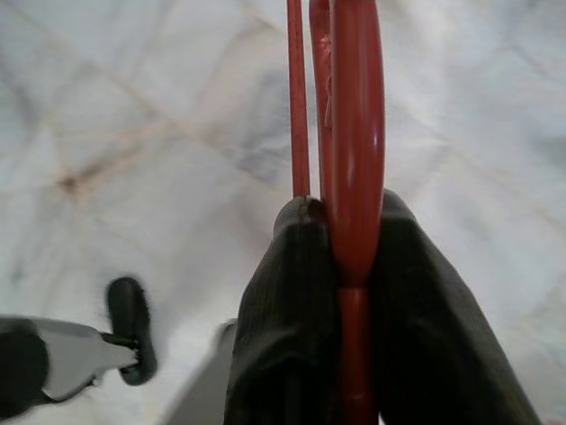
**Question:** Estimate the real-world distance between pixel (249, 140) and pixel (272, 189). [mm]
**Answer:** The vector from pixel (249, 140) to pixel (272, 189) has a length of 99 mm.

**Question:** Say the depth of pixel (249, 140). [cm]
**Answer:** In camera coordinates, pixel (249, 140) has a depth of 67 cm.

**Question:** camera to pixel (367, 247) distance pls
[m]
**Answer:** The range from the camera to pixel (367, 247) is 0.06 m.

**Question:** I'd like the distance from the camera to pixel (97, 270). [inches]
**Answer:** The depth of pixel (97, 270) is 27 in.

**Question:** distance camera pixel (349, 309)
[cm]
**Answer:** The range from the camera to pixel (349, 309) is 6 cm.

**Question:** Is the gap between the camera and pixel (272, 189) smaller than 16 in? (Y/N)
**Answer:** N

